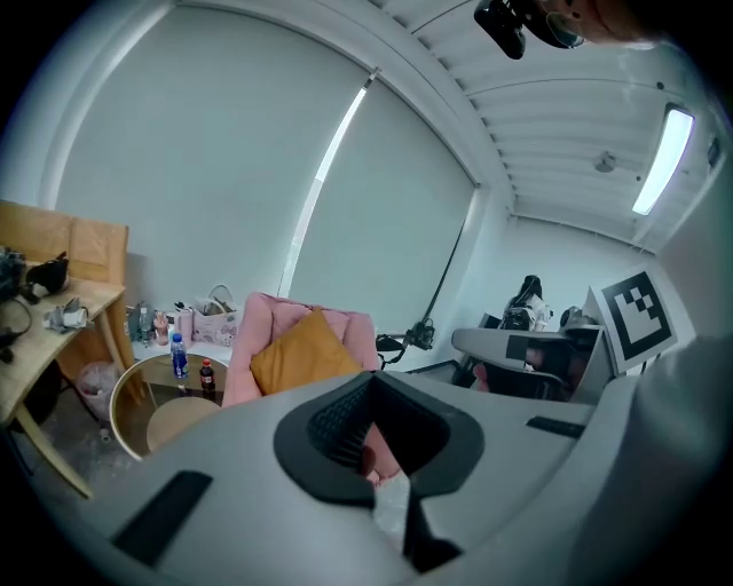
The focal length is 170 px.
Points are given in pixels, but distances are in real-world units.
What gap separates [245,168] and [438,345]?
2.513 m

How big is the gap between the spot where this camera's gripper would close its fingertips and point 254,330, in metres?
0.683

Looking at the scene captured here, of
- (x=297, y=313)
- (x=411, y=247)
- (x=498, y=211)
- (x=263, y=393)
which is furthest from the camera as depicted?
(x=498, y=211)

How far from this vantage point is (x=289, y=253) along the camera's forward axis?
1.040m

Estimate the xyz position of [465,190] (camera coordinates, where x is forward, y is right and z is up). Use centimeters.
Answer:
(173.2, 114.8, 118.8)

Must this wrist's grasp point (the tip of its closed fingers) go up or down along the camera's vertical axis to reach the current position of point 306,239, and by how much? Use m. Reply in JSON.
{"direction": "up", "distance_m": 0.371}

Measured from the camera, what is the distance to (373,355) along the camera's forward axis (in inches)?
32.79

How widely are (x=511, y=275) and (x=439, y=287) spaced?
1.361 metres

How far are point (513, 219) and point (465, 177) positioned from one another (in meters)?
1.371

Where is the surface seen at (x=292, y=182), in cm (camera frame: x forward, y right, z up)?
(88.2, -44.9, 64.1)

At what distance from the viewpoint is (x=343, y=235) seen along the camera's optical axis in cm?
114.9

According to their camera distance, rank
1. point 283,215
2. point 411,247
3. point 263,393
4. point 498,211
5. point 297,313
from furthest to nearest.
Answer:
point 498,211 > point 411,247 > point 283,215 > point 297,313 > point 263,393

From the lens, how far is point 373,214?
1219 mm

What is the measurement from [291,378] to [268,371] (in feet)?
0.304

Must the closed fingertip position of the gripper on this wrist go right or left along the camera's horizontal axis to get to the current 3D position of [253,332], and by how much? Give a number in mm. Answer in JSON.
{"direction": "left", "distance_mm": 460}

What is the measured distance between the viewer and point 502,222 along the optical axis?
7.072 feet

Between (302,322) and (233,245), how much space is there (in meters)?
0.655

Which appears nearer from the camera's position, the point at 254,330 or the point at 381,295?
the point at 254,330

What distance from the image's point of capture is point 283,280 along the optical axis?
43.40 inches

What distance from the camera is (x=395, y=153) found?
1.120m

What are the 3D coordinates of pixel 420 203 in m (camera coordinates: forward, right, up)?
(1.428, 0.470, 0.788)

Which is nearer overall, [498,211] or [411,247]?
[411,247]

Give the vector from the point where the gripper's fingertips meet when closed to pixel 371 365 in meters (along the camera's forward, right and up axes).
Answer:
(0.684, 0.007, -0.309)

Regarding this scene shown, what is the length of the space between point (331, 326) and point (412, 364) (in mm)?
1462

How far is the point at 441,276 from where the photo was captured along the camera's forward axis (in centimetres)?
201.6

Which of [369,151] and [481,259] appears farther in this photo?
[481,259]

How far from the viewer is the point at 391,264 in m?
1.486
